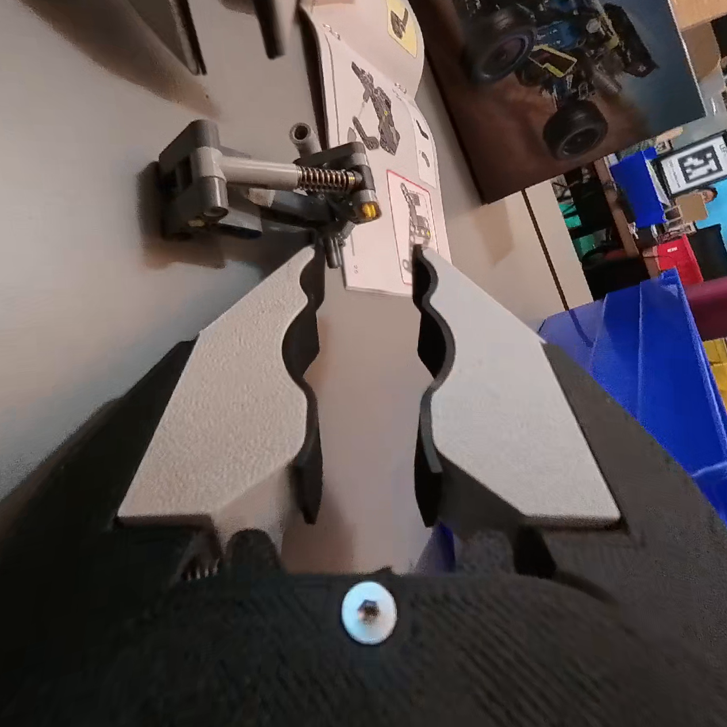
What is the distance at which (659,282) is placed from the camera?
0.335 metres

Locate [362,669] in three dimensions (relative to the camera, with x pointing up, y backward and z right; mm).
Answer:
(-29, -51, 0)

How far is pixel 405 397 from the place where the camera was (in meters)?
0.200

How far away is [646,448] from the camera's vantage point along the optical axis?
0.075 metres

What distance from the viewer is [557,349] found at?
92 millimetres

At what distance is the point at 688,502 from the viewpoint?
0.068 meters

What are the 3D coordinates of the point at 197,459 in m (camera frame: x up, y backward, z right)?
(-0.014, -0.074, -0.025)

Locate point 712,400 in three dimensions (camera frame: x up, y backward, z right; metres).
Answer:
(-0.011, -0.167, 0.124)

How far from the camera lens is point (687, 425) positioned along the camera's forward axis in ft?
0.528

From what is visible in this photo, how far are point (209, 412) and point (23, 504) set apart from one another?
1.65 inches

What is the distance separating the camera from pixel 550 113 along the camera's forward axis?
11.21 inches

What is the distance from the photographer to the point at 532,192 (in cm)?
48.2

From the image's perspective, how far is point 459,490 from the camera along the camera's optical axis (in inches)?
2.87

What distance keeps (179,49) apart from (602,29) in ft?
0.878

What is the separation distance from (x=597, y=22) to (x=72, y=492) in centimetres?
34.5

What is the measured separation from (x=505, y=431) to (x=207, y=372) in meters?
0.053
